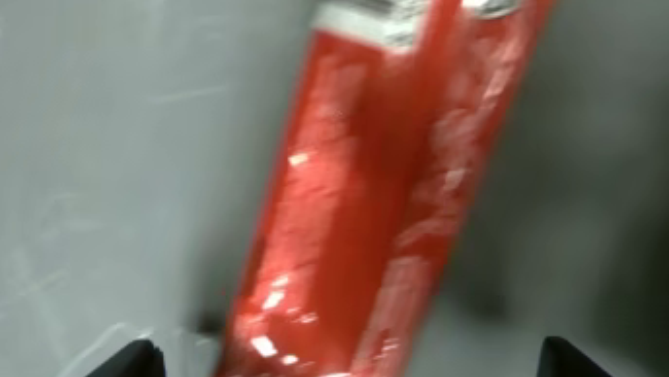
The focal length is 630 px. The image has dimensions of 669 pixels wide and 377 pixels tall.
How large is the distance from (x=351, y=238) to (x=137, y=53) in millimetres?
45

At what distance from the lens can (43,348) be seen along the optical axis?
11.5 centimetres

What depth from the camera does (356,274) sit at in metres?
0.103

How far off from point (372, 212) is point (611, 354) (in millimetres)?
50

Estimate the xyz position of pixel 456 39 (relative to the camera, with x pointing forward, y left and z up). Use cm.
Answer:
(9.2, -1.8, 2.2)

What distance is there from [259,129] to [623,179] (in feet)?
0.196

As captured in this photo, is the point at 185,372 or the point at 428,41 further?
the point at 185,372

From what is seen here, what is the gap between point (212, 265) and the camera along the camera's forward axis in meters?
0.109

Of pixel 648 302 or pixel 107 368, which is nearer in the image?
pixel 107 368

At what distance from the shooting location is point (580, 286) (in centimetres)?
10.7

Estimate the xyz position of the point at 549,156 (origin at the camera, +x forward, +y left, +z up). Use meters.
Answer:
(0.101, -0.035, 0.005)

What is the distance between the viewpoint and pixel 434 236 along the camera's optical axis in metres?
0.103

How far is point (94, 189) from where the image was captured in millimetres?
107

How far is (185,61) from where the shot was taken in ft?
0.329

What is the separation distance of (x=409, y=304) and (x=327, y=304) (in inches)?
0.53

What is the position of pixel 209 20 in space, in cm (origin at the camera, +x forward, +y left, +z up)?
(9.8, 2.0, 2.6)

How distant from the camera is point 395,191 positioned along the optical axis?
0.099 m

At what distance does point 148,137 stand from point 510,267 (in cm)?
6.4

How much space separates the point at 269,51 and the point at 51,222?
4.8 cm

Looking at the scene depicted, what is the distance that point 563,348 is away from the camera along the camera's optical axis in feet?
0.287
